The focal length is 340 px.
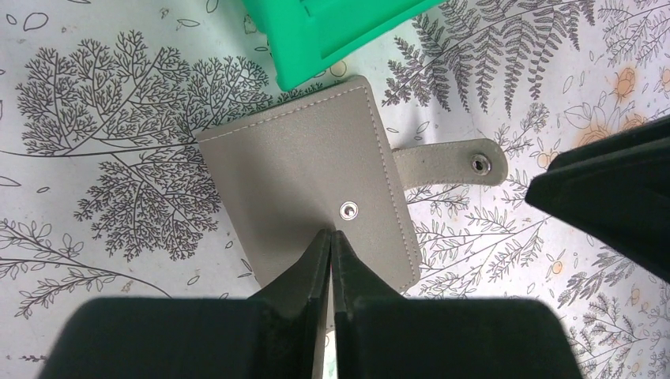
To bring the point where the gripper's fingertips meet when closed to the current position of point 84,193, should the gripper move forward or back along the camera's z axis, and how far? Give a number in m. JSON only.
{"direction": "back", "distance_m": 0.021}

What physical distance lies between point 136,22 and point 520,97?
0.645ft

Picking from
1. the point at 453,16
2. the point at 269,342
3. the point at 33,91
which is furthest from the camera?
the point at 453,16

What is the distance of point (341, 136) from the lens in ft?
0.471

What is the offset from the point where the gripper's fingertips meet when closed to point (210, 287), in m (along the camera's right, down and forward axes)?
(-0.054, 0.023, 0.001)

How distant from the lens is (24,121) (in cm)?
11.9

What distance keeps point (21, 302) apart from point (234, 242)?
3.12 inches

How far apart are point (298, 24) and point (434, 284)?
0.154 meters

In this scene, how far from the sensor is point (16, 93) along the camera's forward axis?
11.8 cm

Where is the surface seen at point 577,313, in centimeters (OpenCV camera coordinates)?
(17.5, 8.8, 24.5)

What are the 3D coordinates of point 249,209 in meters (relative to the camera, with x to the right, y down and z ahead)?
(-0.036, 0.007, 0.140)

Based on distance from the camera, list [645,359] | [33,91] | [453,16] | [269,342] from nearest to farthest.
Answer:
[269,342] → [33,91] → [453,16] → [645,359]

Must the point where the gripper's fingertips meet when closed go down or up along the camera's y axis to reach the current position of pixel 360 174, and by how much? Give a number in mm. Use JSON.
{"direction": "up", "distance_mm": 27}

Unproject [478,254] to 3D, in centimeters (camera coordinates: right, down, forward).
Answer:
(8.5, 3.7, 20.3)

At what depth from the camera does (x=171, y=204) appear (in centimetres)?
14.0

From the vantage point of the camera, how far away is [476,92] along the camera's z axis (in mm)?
186

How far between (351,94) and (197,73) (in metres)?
0.063

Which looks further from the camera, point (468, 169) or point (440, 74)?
point (440, 74)

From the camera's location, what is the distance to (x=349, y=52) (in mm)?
126

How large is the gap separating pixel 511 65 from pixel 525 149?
0.050m

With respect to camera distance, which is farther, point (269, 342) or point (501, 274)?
point (501, 274)

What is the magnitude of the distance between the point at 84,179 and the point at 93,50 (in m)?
0.048

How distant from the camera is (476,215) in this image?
7.81 inches

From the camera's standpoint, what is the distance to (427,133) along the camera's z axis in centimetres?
17.9

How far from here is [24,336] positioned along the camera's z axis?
12.9 centimetres

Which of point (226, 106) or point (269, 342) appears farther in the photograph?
point (226, 106)

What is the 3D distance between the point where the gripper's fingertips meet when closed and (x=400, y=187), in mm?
39
